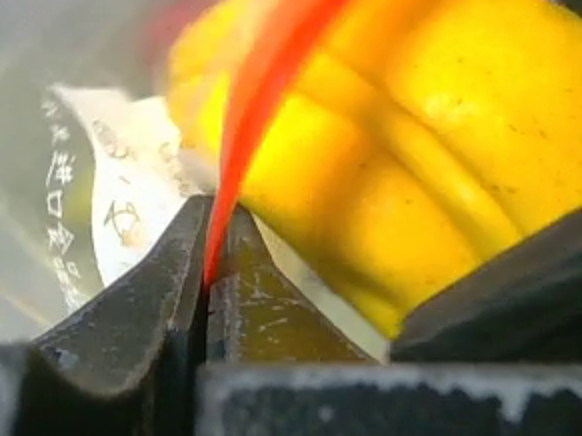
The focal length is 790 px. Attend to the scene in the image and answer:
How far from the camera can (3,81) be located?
43.3 centimetres

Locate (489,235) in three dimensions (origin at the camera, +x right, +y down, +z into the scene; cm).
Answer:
(2.8, 0.2, 11.3)

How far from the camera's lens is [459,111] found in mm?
117

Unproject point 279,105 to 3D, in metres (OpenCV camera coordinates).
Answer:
(-0.002, -0.019, 0.131)

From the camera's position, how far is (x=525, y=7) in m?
0.12

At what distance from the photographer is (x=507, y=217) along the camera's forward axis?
114 mm

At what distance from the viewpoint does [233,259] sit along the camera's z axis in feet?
0.39

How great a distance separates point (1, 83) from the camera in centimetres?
43.3

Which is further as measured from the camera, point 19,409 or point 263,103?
point 263,103

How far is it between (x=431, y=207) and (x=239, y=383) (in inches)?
3.41

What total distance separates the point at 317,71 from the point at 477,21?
1.06 inches

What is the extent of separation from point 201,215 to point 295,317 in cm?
4.9

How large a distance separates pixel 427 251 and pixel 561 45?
3.8 cm

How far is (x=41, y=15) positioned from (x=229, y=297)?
1.285 ft

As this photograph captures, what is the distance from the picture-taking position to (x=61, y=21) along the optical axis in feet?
1.44

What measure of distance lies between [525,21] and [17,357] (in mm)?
105

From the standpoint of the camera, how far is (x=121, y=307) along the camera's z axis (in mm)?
97

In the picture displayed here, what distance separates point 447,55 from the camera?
12.1cm

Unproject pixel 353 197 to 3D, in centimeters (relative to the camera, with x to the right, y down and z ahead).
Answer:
(1.0, -0.4, 12.4)
